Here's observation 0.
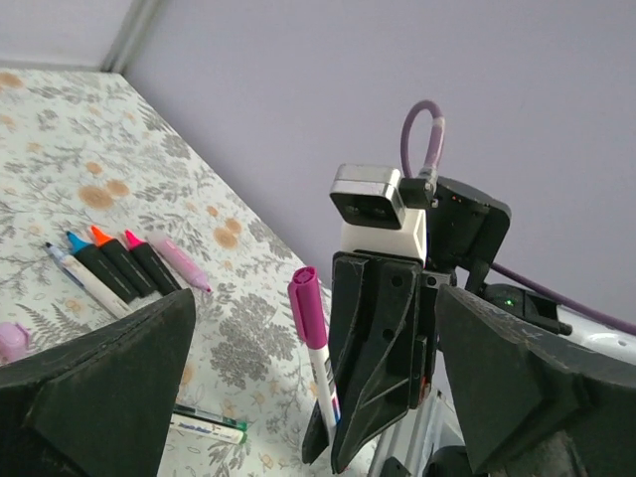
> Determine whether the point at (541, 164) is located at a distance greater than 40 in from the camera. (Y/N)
N
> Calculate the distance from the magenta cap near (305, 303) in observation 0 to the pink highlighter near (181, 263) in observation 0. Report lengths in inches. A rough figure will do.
15 in
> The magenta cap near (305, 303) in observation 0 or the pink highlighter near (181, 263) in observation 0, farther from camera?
the pink highlighter
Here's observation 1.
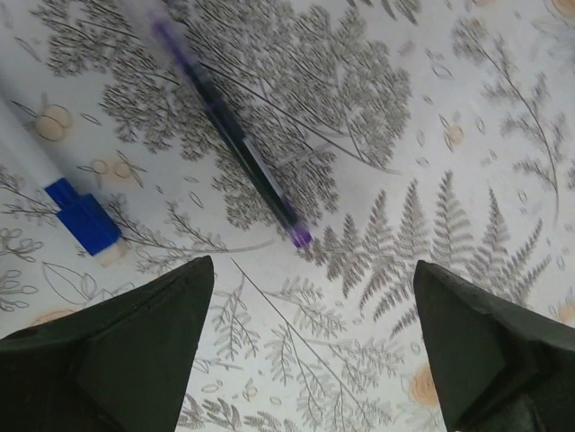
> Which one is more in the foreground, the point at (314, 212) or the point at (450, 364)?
the point at (450, 364)
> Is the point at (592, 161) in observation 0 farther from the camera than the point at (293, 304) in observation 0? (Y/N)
Y
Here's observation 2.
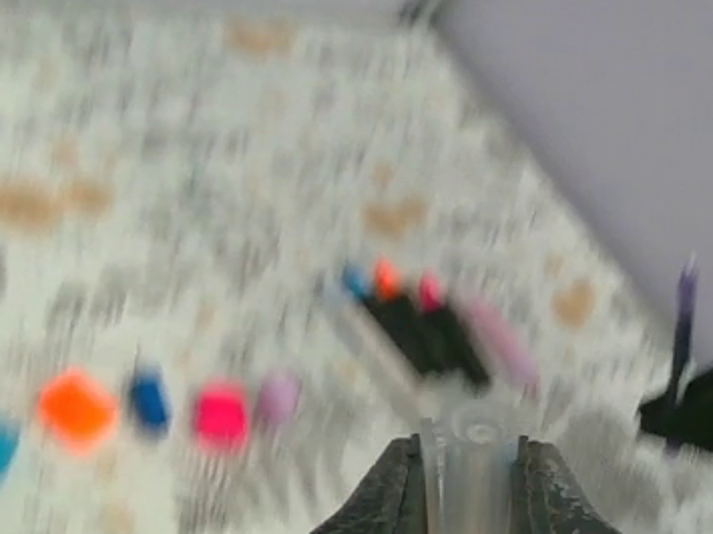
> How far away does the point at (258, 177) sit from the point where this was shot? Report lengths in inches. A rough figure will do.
26 in
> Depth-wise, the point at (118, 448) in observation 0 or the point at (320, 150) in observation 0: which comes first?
the point at (118, 448) in observation 0
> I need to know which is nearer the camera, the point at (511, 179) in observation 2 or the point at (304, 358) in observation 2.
the point at (304, 358) in observation 2
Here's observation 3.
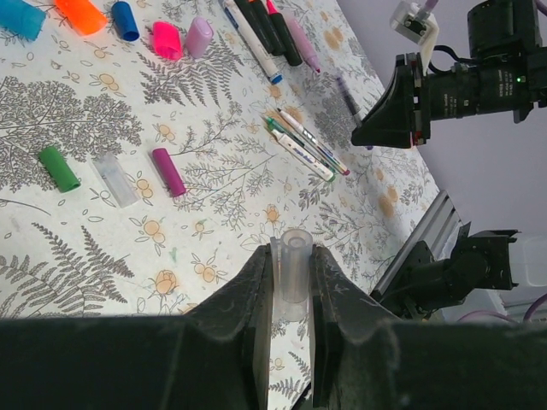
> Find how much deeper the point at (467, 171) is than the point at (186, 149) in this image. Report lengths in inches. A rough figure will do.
14 in
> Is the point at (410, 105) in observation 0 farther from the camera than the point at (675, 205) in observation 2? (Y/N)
N
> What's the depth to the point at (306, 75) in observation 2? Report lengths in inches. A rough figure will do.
31 in
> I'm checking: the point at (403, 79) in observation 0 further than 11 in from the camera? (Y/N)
Y
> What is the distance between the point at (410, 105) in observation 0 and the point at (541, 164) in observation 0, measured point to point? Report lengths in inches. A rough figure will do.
8 in
